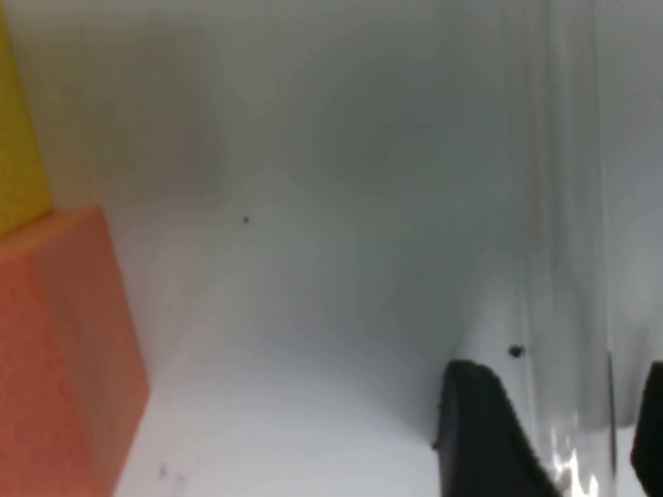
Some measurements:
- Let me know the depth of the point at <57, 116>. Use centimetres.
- Estimated at 10.5 centimetres.
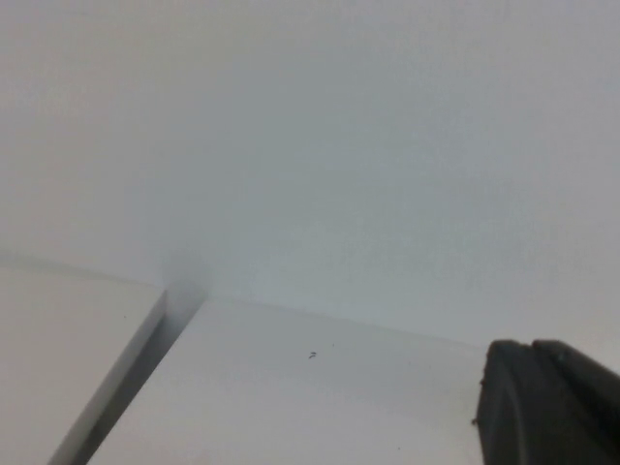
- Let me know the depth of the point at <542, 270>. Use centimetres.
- Estimated at 60.6 centimetres.
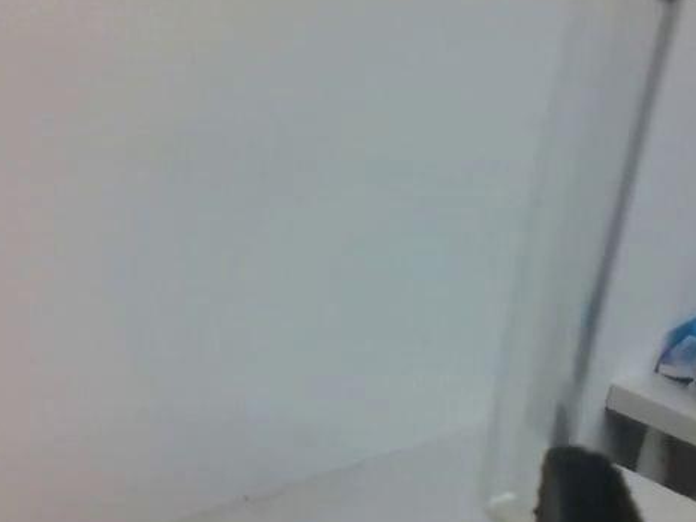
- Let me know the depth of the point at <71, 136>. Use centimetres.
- Estimated at 44.8 centimetres.
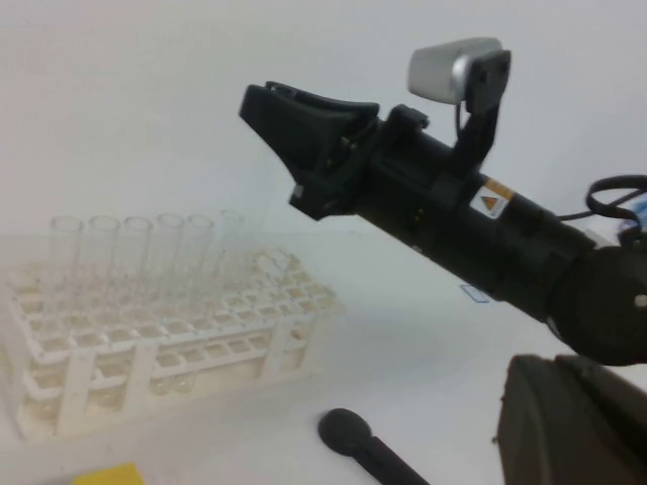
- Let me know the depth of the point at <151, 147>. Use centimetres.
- Estimated at 61.7 centimetres.
